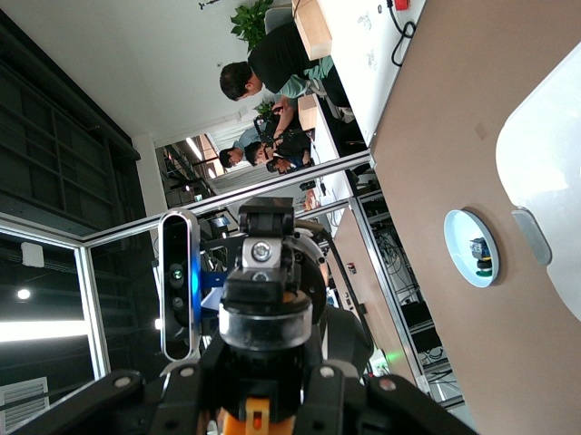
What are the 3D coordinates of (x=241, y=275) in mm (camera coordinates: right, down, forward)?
(-23, 25, 156)

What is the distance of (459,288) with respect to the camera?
3.079 ft

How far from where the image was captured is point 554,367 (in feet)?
2.120

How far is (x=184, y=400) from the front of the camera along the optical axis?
0.101 meters

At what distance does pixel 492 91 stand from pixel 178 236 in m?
0.576

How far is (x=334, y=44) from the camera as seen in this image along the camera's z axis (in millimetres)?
1389

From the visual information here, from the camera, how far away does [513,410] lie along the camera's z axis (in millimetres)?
849

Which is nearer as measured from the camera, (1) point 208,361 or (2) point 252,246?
(1) point 208,361

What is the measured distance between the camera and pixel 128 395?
0.343 feet

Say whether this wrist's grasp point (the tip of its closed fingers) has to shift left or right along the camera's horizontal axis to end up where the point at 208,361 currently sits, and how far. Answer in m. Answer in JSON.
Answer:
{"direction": "left", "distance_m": 0.020}

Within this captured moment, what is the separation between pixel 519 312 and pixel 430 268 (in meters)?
0.404

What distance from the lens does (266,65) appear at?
2.099 m

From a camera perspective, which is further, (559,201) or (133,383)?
(559,201)

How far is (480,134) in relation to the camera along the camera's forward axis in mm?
655

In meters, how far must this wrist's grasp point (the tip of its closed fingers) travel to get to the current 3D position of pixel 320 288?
0.119

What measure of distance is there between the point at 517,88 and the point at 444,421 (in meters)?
0.591

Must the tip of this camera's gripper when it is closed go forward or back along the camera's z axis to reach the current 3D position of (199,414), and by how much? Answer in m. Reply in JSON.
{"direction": "back", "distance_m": 0.071}

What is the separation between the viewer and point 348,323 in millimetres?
412

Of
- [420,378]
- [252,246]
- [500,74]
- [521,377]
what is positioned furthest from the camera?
[420,378]

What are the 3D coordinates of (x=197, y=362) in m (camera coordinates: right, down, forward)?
(-0.035, 0.053, 0.128)

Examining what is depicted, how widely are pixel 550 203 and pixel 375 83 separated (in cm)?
86.5

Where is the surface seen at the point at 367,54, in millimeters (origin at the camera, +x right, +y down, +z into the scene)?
(232, -512, 1089)

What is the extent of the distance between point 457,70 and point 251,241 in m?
0.665

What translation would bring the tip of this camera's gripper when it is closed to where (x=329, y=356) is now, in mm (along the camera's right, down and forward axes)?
(53, 98, 237)

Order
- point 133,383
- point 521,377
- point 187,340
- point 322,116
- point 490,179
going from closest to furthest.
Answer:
point 133,383
point 187,340
point 490,179
point 521,377
point 322,116

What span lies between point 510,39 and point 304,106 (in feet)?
5.931

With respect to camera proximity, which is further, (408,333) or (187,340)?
(408,333)
